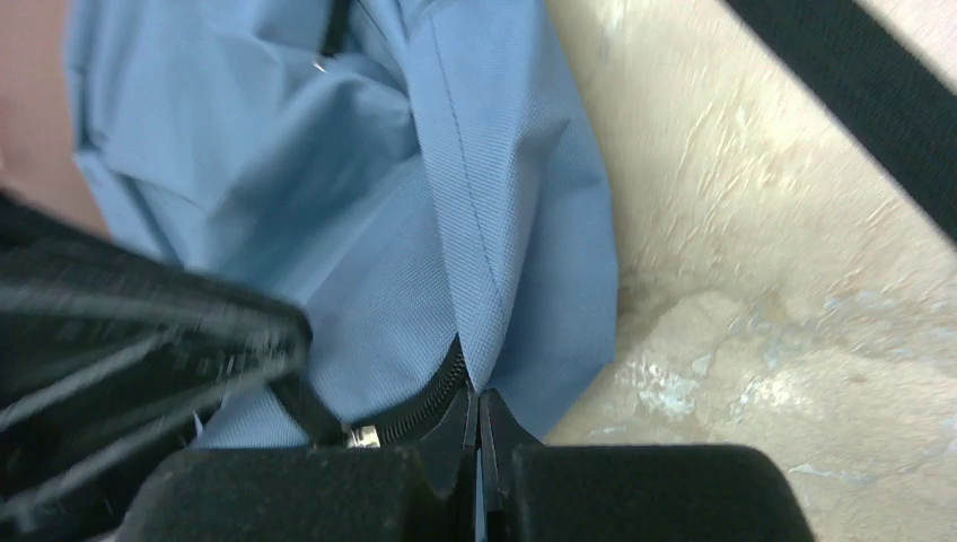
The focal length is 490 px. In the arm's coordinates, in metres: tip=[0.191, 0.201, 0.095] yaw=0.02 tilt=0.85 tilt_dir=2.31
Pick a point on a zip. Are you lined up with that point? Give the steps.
Zip: at (415, 413)
Where the gripper would land if it went straight down: (533, 370)
Offset right in the picture ≈ -0.021 m
Offset up in the picture ≈ -0.009 m
Picture right, in the arm's axes = (cos(yaw), sin(yaw)) = (cos(0.02), sin(0.02)) = (1.000, 0.020)
Picture up, in the arm's axes = (-sin(yaw), cos(yaw)) = (-0.020, 1.000)
Move = offset right × picture right + offset up × picture up = -0.021 × (1.000, 0.020) + (-0.009) × (-0.020, 1.000) = (-0.021, -0.009) m
Target = tip + move = (0.191, 0.201) + (-0.021, -0.009) = (0.170, 0.192) m
Distance to move = √((-0.021)² + (-0.009)²) = 0.023 m
Lined up (within 0.02 m)? 0.023 ≥ 0.02, so no
